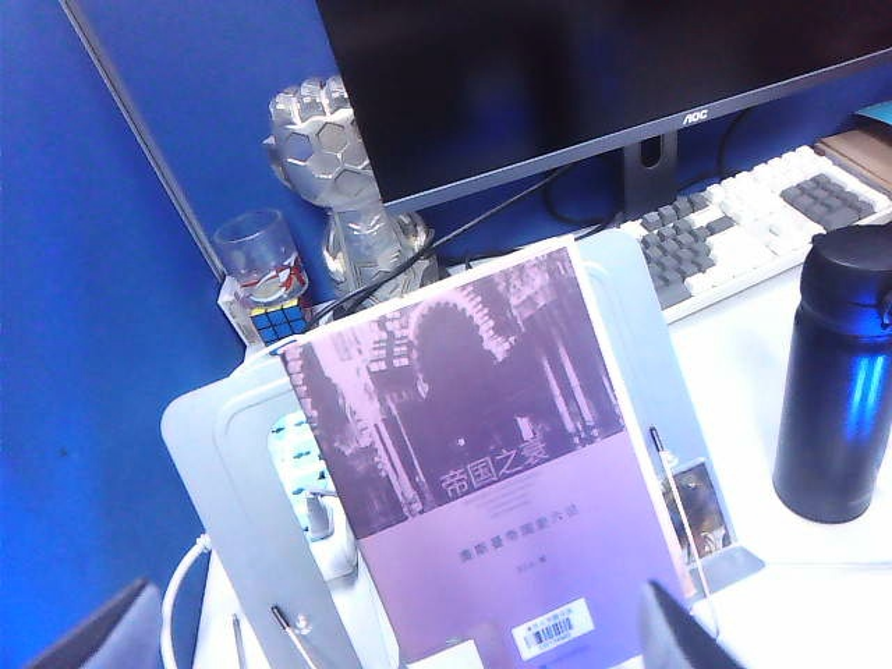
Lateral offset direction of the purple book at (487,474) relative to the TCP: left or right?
Right
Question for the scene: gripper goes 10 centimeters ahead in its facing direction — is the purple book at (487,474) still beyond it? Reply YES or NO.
YES
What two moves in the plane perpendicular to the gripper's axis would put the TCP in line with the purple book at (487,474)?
Right by 2.2 centimeters / down by 13.4 centimeters
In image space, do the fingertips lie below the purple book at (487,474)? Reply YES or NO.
YES
